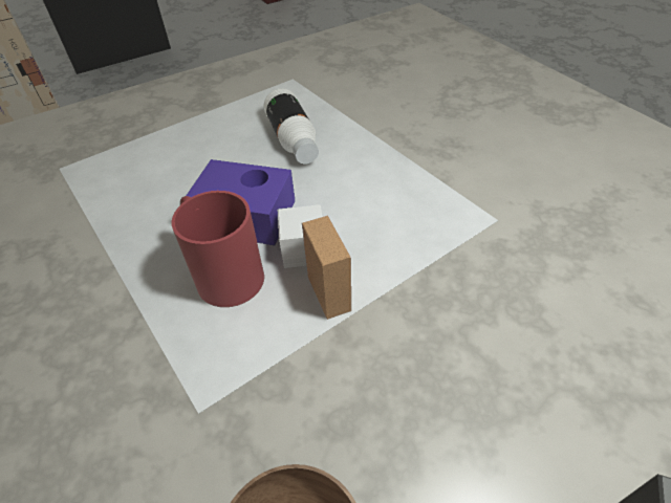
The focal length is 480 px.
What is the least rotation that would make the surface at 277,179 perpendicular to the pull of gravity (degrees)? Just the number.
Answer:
0
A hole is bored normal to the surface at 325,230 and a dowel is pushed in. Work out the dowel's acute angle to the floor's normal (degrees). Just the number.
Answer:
0
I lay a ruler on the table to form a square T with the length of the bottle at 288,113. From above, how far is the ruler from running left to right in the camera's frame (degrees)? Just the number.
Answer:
18
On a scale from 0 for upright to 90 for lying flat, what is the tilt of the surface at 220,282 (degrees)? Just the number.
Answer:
0
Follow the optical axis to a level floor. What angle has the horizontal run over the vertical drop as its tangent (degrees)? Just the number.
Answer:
43
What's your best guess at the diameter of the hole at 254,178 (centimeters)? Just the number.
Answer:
3.1
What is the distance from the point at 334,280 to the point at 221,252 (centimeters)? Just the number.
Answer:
10.2
